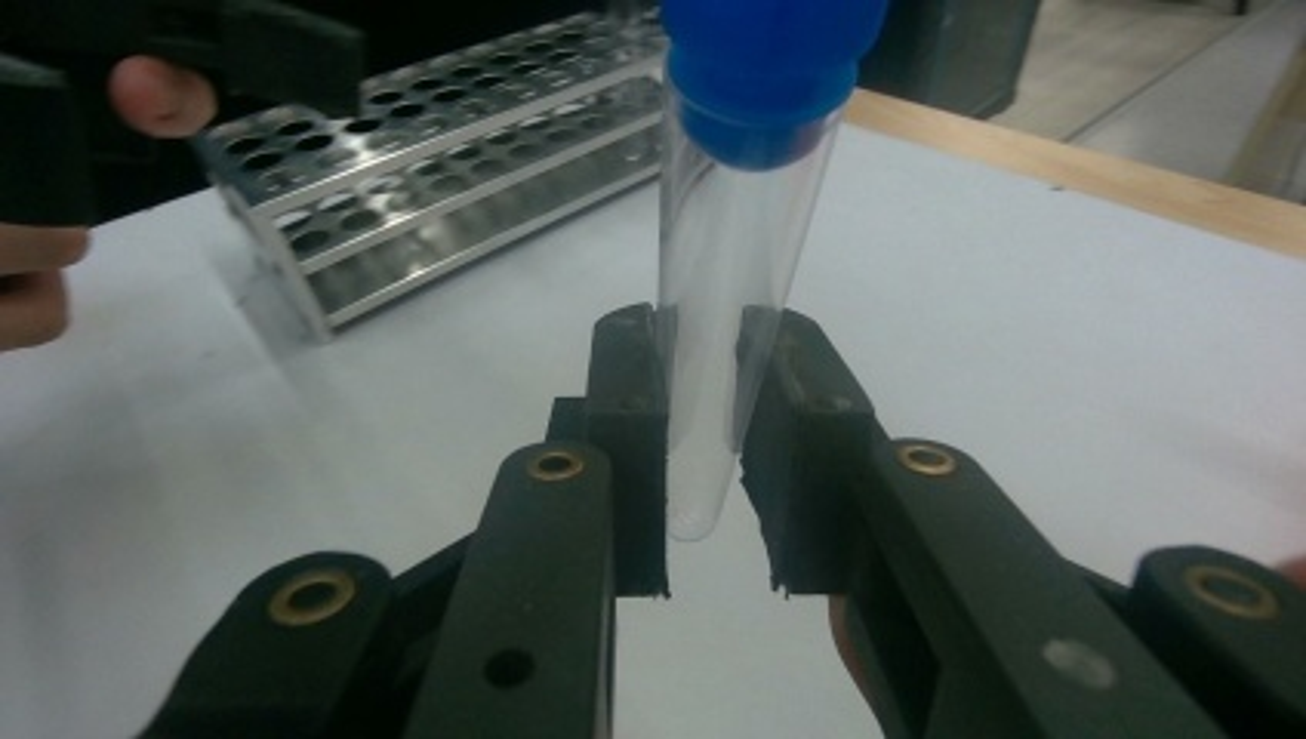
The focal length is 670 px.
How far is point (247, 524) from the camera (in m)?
0.240
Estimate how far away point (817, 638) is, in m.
0.195
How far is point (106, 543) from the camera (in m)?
0.239
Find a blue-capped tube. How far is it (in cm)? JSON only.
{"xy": [765, 53], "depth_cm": 4.1}
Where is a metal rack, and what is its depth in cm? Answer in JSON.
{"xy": [500, 133], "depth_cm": 34.3}
